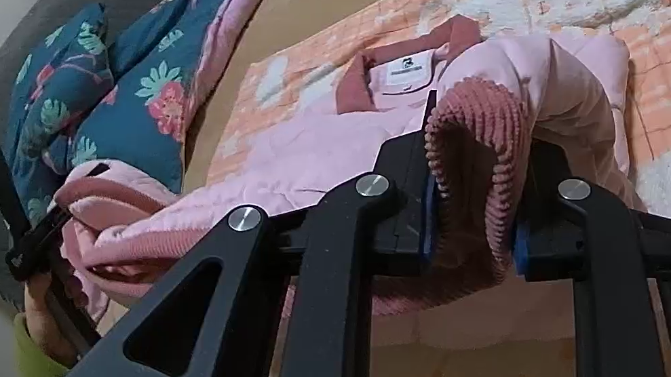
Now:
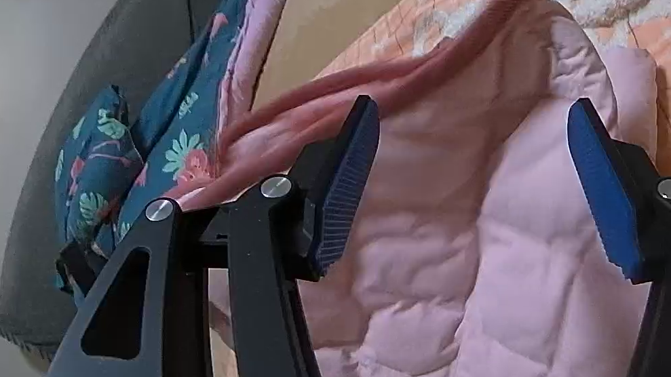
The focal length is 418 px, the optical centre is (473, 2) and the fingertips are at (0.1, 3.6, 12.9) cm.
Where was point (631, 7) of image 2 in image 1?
[615, 15]
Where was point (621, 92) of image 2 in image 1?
[598, 74]
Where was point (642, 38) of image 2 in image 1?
[620, 37]
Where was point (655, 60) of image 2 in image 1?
[629, 54]
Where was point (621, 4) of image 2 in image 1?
[608, 11]
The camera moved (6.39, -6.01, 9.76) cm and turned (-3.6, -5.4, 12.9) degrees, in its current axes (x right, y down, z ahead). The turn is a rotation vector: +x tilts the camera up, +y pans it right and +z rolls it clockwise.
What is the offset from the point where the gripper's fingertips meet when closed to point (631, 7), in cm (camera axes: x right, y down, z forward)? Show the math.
Same point in image 1: (615, 15)
Lens distortion: small
Corrected for the turn = (615, 15) rotated by (3.6, 5.4, -12.9) degrees = (657, -49)
Parallax in y = -49 - 7 = -56 px
Pixels from centre = -49 - 2 = -51 px
Depth = (focal length · move down - pixels from centre · move ahead) / parallax = (418 · (-6.01) - (-51) · 9.76) / (-56) = (-2512.18 - (-497.76)) / (-56) = -2014.42 / (-56) = 36.0 cm
Right of the camera ≈ 14.3 cm
Down from the camera ≈ 0.5 cm
From the fingertips = (right, down, depth) - fingertips = (14.3, 0.5, 36.0) - (0.1, 3.6, 12.9) = (14.2, -3.1, 23.1) cm
Would closing now pinch that exact spot? no
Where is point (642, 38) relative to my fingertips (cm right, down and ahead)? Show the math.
Same point in image 1: (620, 37)
Lens distortion: small
Corrected for the turn = (620, 37) rotated by (3.6, 5.4, -12.9) degrees = (667, -28)
Parallax in y = -28 - 38 = -66 px
Pixels from centre = -28 - 2 = -30 px
Depth = (focal length · move down - pixels from centre · move ahead) / parallax = (418 · (-6.01) - (-30) · 9.76) / (-66) = (-2512.18 - (-292.8)) / (-66) = -2219.38 / (-66) = 33.6 cm
Right of the camera ≈ 14.5 cm
Down from the camera ≈ 3.1 cm
From the fingertips = (right, down, depth) - fingertips = (14.5, 3.1, 33.6) - (0.1, 3.6, 12.9) = (14.4, -0.5, 20.7) cm
Would closing now pinch that exact spot? no
